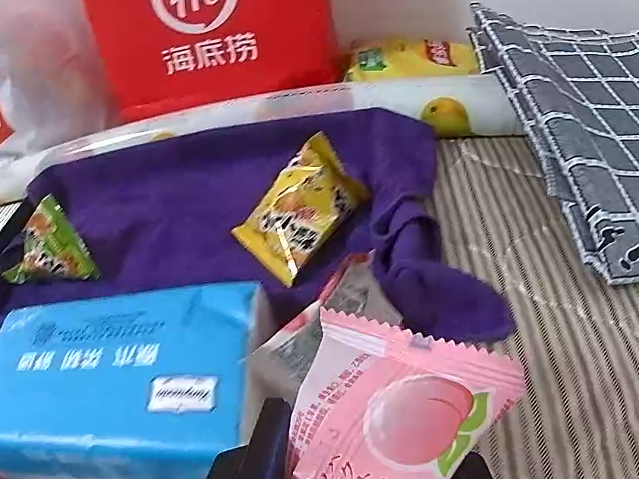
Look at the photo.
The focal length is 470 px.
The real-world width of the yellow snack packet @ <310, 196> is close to 0.048 meters.
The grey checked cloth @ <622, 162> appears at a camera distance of 0.282 meters.
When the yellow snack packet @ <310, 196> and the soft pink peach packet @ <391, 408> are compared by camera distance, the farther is the yellow snack packet.
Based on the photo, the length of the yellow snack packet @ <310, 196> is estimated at 0.079 meters.
